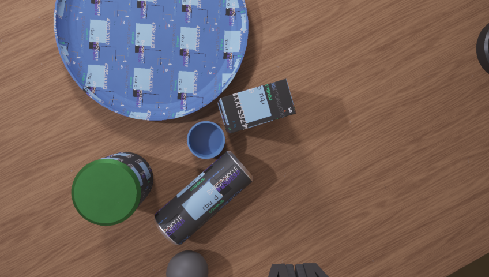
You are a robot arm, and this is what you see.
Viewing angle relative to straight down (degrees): 6°
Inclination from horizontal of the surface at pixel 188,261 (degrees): 49°
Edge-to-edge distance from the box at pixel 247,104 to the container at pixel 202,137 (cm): 0.5 cm
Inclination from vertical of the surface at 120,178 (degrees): 90°
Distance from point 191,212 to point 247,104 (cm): 15.6 cm
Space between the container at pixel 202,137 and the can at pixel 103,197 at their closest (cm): 6.0 cm
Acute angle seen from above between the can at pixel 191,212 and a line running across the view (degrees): 41°
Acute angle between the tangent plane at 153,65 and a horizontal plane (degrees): 0°
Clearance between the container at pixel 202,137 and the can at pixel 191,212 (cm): 0.5 cm
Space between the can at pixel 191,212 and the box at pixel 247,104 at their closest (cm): 2.6 cm
